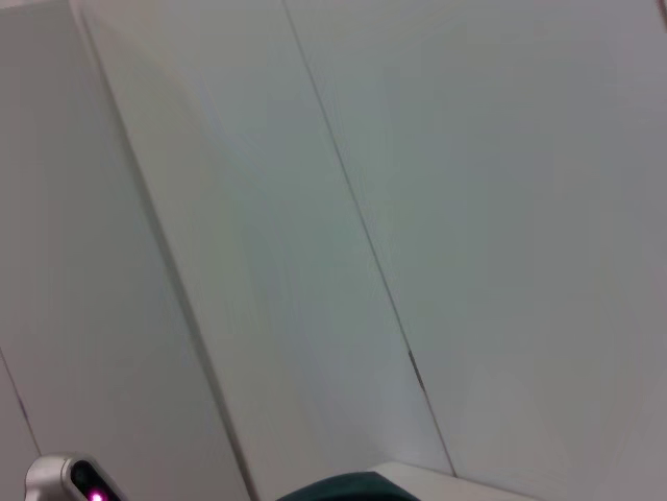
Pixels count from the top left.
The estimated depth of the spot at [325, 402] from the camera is 908 mm.
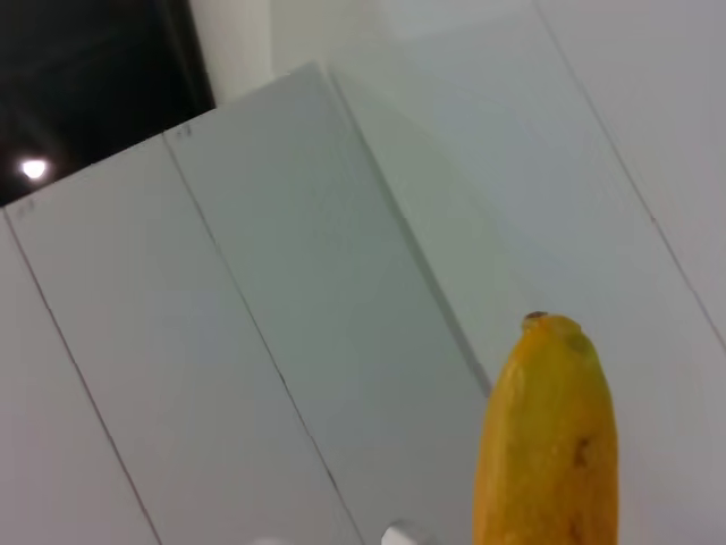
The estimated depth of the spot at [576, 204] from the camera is 723 mm.
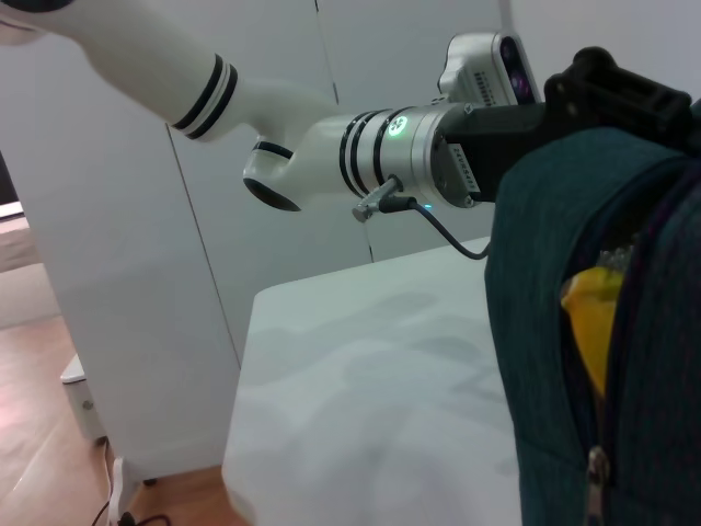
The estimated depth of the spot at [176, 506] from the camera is 1629 mm.
